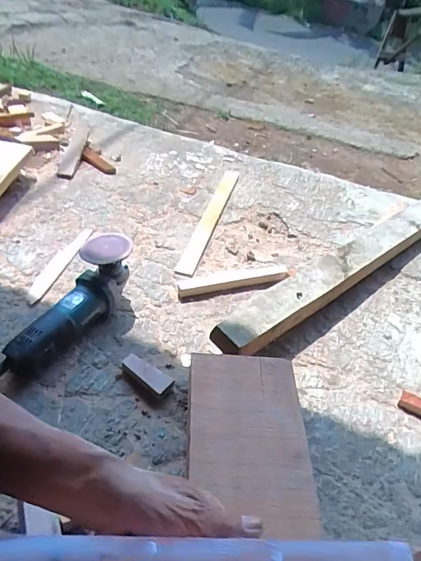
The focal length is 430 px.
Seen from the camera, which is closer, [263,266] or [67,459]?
[67,459]

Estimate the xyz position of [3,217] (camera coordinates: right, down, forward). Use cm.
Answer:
(-45.8, -13.9, 94.2)

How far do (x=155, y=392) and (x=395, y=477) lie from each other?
0.363 meters

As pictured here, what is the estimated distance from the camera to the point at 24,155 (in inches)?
39.95

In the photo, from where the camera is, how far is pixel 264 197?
1.141 metres

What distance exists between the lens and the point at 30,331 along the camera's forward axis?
2.139 ft

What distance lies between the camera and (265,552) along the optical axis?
32.7cm

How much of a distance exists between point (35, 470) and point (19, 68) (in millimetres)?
1951

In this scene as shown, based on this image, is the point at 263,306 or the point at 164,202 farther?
the point at 164,202

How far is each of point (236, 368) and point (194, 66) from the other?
216.2cm

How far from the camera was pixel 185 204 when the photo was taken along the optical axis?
3.508 feet

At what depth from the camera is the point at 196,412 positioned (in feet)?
1.839

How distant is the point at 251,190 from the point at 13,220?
597 mm

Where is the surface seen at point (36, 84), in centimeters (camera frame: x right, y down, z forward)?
(-71.8, -80.8, 175.7)

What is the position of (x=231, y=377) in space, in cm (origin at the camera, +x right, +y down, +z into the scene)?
(3.0, 14.0, 61.6)

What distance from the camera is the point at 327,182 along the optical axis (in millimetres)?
1224

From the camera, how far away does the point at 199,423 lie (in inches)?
21.62

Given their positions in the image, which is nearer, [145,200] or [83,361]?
[83,361]

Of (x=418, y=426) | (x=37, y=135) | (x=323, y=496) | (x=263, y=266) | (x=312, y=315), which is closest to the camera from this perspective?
(x=323, y=496)

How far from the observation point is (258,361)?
642 millimetres

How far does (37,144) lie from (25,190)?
8.93 inches

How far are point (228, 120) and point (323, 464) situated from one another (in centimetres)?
146.8

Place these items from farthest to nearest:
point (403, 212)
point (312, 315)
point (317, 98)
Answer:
point (317, 98) > point (403, 212) > point (312, 315)
